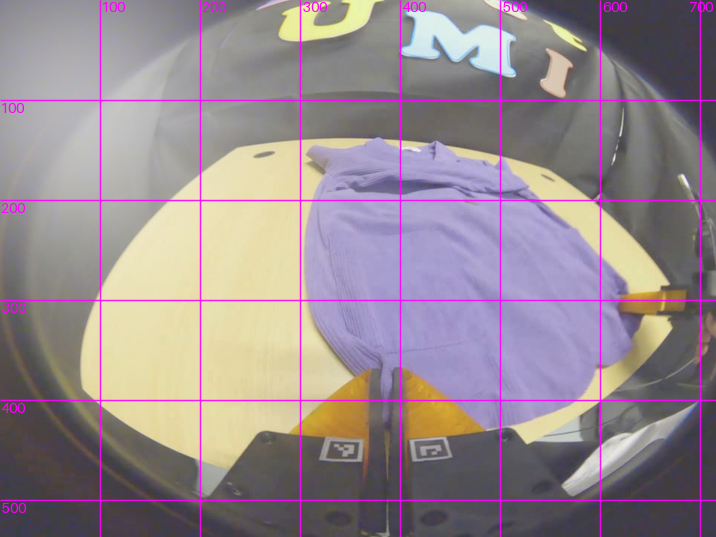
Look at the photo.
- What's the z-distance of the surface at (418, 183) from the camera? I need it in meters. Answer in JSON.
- {"answer_m": 0.34}
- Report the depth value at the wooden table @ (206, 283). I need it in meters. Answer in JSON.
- {"answer_m": 0.22}
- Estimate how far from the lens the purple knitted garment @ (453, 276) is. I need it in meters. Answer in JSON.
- {"answer_m": 0.22}
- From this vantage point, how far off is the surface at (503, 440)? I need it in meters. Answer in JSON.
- {"answer_m": 0.05}
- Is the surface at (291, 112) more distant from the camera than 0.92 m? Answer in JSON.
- {"answer": false}
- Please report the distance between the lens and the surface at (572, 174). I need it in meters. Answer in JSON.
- {"answer_m": 0.60}
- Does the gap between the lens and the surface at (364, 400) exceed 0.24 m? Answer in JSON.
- {"answer": false}
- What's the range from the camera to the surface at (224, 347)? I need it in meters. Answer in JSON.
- {"answer_m": 0.17}
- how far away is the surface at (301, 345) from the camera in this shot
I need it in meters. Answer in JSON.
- {"answer_m": 0.17}
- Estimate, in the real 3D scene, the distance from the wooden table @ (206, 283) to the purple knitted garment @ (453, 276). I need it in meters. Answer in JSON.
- {"answer_m": 0.26}
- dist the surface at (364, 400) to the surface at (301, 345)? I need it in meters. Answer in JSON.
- {"answer_m": 0.09}
